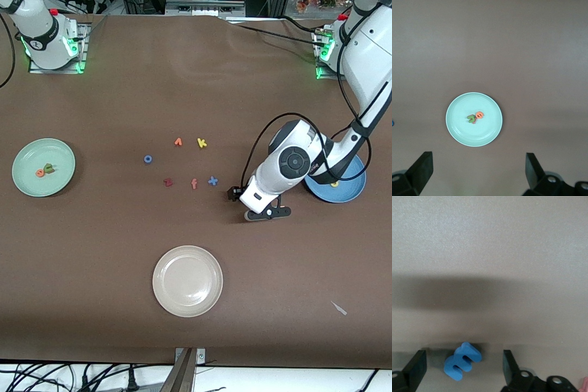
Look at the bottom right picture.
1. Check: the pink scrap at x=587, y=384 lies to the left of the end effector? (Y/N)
N
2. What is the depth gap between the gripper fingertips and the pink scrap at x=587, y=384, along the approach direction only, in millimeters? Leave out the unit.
20
